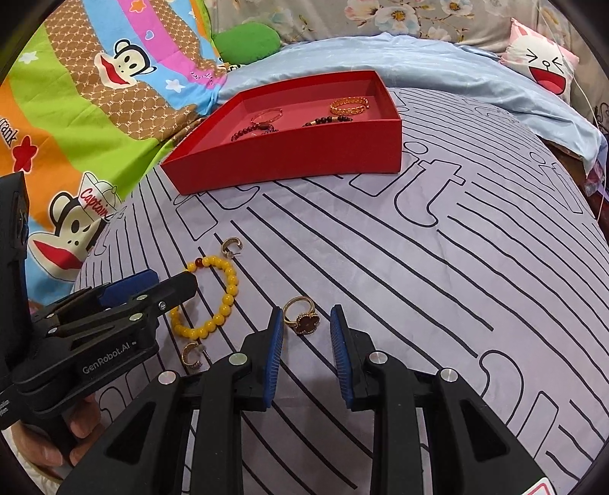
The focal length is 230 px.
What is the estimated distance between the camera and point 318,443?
3.50 inches

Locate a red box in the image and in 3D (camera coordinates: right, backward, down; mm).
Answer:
[289,160], at (-13, -189, -81)

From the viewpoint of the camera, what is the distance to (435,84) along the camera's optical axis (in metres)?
0.343

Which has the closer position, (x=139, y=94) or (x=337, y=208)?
(x=337, y=208)

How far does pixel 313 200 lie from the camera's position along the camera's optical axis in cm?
18.5

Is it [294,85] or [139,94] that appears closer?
[294,85]

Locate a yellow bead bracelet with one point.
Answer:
(230, 286)

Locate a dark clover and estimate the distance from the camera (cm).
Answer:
(303,322), 12.9 cm

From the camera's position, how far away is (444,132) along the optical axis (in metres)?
0.211

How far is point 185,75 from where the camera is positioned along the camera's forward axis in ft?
1.535

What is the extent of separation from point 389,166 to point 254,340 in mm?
165

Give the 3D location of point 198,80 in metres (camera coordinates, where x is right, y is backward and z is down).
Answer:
(-0.315, -0.499, -0.517)

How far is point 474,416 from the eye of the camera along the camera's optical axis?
0.147 ft

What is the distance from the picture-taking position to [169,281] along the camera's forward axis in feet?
0.423

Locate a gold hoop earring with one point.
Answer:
(230, 246)

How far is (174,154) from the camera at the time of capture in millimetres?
222

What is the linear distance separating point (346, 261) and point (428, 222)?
6.5cm

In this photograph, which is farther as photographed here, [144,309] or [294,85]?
[294,85]

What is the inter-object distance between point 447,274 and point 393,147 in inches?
4.07

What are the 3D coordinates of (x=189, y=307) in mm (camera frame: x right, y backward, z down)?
(-85, -154, 37)

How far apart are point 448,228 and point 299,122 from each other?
0.813ft
